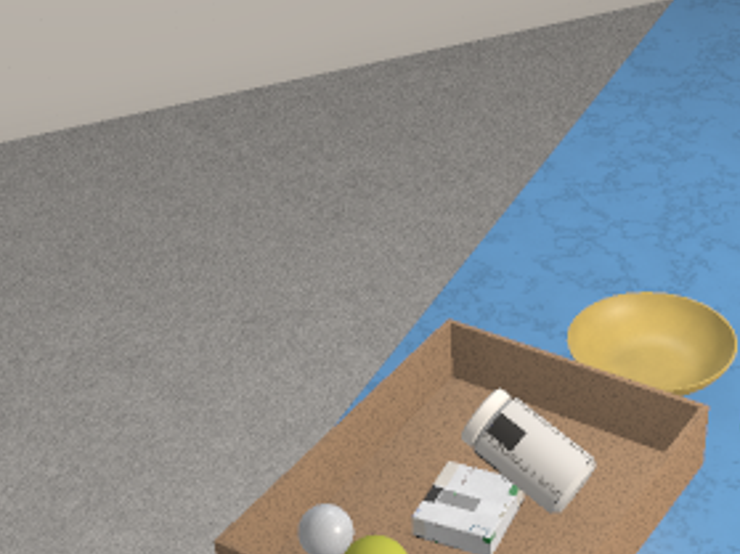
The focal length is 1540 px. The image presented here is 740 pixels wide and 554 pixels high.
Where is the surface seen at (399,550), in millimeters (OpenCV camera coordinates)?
(26, 245, 1366)

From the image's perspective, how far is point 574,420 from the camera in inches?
62.84

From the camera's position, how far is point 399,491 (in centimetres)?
151.8

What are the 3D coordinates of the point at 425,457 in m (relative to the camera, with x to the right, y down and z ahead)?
(0.057, 0.184, 1.560)

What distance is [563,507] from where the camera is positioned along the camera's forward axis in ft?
4.757

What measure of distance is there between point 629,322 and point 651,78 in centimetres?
63.8

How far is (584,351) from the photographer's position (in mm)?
1672

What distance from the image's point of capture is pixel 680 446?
4.755ft

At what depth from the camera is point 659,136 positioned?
2099 mm

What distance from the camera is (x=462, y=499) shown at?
57.61 inches

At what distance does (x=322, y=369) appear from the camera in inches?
117.15

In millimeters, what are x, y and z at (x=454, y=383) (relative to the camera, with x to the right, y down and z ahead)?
(92, 115, 1661)

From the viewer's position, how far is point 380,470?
1.547 meters
